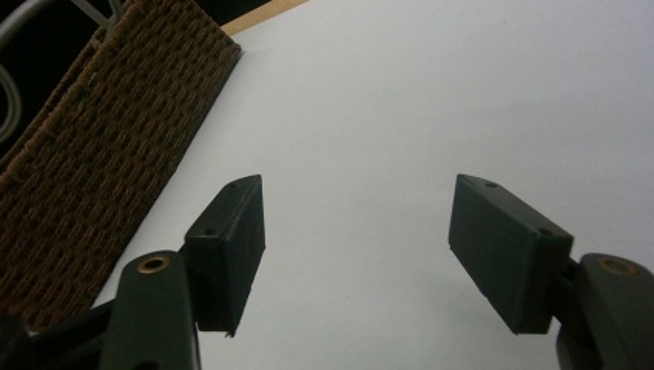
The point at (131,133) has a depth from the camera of 34.5 centimeters.
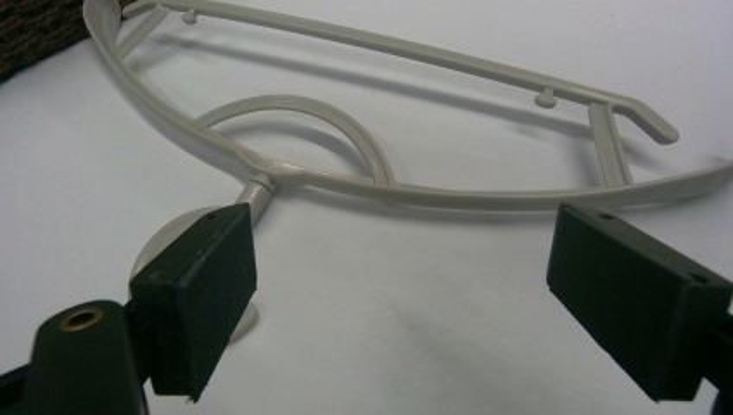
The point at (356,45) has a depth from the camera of 25.8 centimeters.
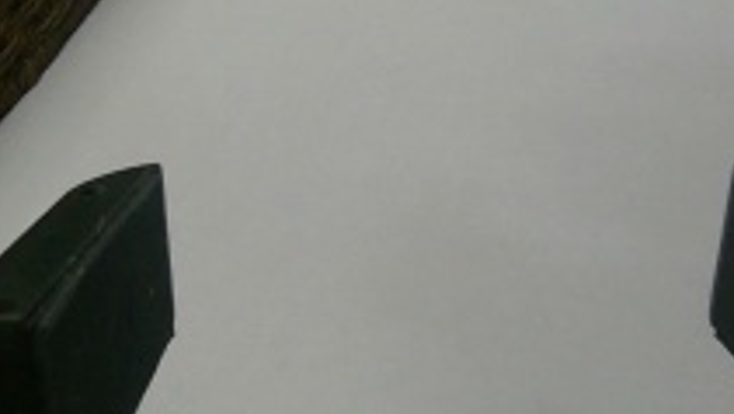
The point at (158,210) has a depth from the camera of 9.9 centimeters.
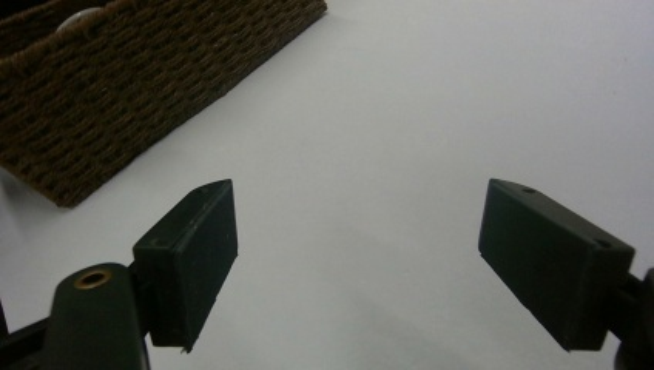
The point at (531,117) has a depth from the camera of 22.6 centimeters.
